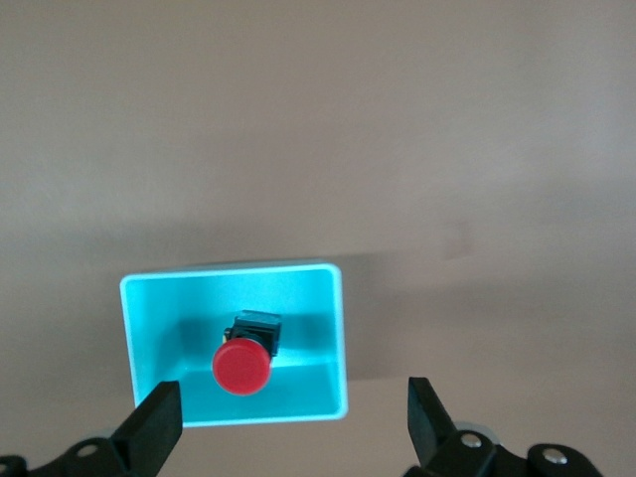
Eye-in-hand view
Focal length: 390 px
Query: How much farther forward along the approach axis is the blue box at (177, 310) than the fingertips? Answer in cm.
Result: 15.6 cm.
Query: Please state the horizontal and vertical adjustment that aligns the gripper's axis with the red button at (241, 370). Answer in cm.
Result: 4.1 cm to the left and 2.7 cm down.
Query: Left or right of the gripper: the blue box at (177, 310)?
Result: Left.
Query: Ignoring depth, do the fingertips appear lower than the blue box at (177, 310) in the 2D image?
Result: Yes.
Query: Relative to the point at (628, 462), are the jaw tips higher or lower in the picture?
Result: Higher.
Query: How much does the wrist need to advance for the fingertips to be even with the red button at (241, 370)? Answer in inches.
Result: 3.2 in.
